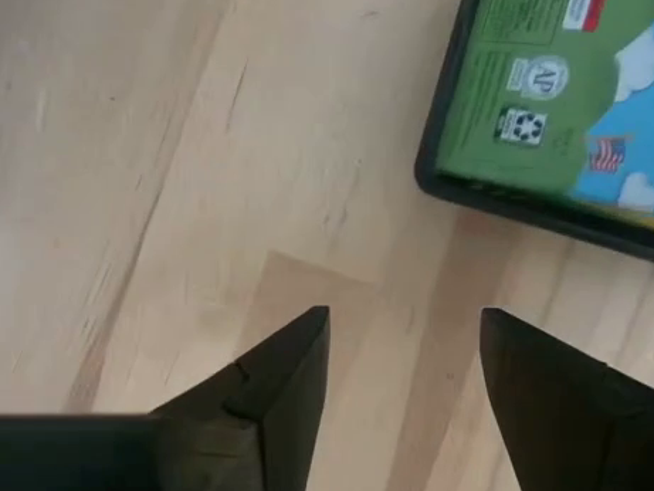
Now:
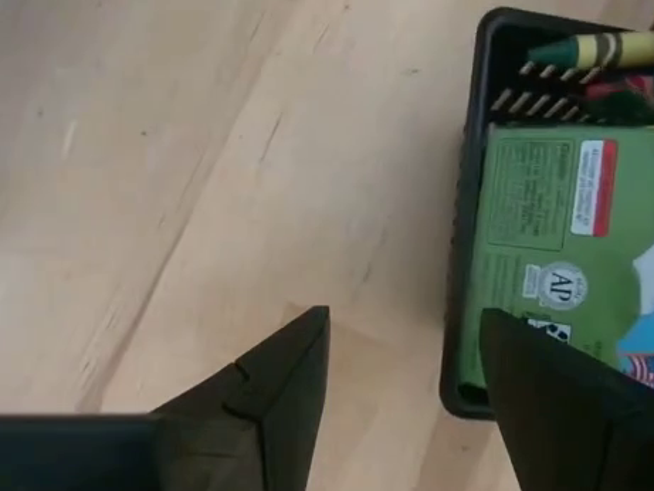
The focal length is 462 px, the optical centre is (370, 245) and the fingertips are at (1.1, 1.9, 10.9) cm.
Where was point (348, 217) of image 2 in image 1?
[320, 165]
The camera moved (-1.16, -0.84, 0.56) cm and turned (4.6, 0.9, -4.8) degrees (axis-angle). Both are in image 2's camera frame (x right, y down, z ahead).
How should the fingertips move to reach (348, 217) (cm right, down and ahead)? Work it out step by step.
Same point in image 1: (320, 165)
Lens distortion: small
Corrected for the turn = (320, 165) rotated by (-4.6, -0.9, 4.8) degrees = (319, 198)
Disparity in x = 319 - 348 = -29 px
Pixels from centre = 319 - 370 = -51 px
Depth = (focal length × move right - pixels from centre × move ahead) / disparity = (462 × (-1.16) - (-51) × 0.56) / (-29) = (-535.92 - (-28.56)) / (-29) = -507.36 / (-29) = 17.5 cm
Right of the camera = (x - centre x) × depth / focal length = (348 - 370) × 17.5 / 462 = -0.8 cm
Down from the camera = (y - centre y) × depth / focal length = (217 - 245) × 17.5 / 462 = -1.1 cm
From the fingertips = (right, down, depth) - fingertips = (-0.8, -1.1, 17.5) - (1.1, 1.9, 10.9) = (-1.9, -3.0, 6.6) cm
Between the fingers? no
